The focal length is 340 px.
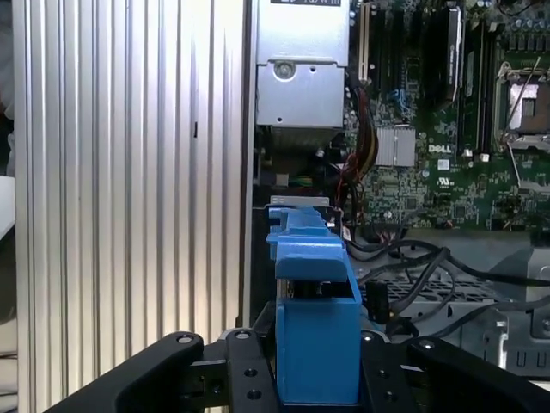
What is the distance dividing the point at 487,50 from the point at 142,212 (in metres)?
0.44

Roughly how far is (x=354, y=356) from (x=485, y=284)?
339 mm

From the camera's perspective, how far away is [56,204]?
15.99 inches

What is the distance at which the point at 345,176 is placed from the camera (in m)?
0.32

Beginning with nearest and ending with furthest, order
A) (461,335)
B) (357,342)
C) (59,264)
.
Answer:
(357,342), (461,335), (59,264)

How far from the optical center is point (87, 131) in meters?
0.40

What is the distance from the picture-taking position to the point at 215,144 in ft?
1.35

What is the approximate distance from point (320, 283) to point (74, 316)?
0.41m

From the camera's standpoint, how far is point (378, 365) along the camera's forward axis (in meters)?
0.10

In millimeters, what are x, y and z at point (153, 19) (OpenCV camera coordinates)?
(-145, -229, 403)

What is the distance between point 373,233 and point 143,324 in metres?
0.30

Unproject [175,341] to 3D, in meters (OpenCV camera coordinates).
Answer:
(-0.032, 0.042, 0.110)

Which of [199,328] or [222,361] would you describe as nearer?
[222,361]

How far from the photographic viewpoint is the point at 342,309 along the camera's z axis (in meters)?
0.10

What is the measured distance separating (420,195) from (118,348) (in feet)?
1.32

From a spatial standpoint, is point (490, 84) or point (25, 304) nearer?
point (490, 84)

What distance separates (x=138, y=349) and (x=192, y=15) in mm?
410

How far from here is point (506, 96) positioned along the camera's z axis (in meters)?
0.39

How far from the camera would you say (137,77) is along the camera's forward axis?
1.327 ft

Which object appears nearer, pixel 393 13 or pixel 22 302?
pixel 393 13

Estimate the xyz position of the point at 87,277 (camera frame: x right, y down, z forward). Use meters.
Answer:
(-0.225, 0.080, 0.407)

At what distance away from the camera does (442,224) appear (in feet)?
1.28

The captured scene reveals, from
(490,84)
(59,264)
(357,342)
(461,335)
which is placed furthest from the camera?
(59,264)
